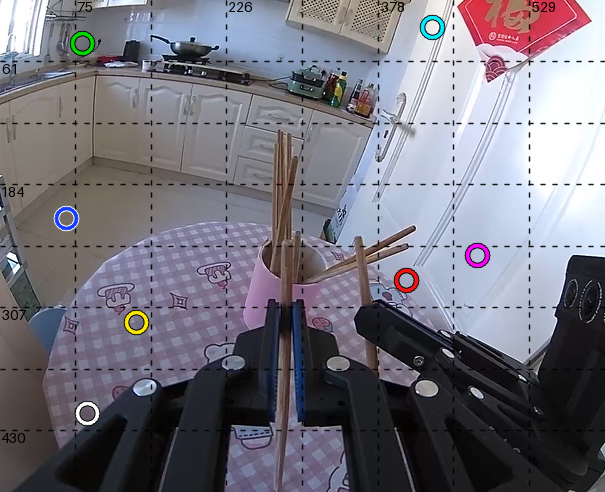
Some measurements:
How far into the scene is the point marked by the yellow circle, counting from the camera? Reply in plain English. The depth is 29.5 cm.
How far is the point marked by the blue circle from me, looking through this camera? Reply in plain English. Looks like 123.4 cm.
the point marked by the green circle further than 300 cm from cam no
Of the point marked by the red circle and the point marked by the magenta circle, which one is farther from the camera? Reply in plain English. The farther one is the point marked by the red circle.
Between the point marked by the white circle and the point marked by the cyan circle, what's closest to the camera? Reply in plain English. That would be the point marked by the white circle.
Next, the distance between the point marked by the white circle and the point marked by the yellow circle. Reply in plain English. Looks like 13.5 cm.
